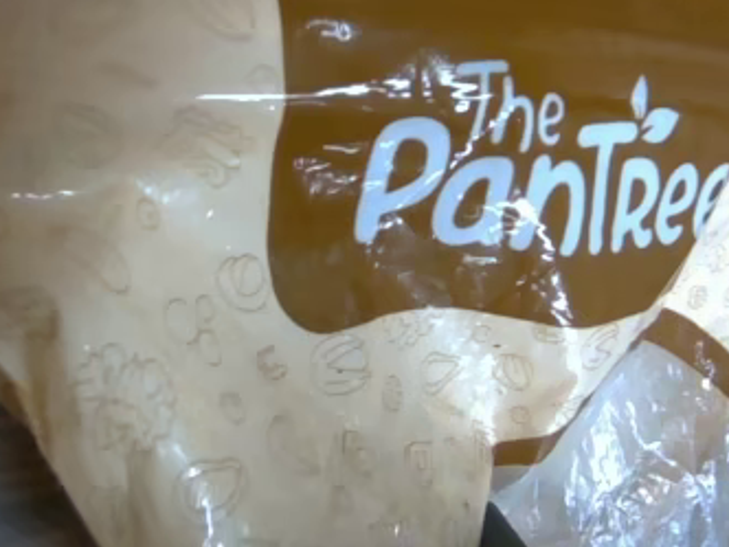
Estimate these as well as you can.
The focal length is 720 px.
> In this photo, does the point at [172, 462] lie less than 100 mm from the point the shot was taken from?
Yes.
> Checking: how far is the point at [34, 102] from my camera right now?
Roughly 64 mm.
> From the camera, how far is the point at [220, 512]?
I'd say 59 mm.
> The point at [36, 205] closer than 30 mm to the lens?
No.
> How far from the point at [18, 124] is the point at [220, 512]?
About 39 mm.
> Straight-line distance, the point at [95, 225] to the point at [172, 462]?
Around 21 mm.
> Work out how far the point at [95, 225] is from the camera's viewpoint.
61 mm, roughly.
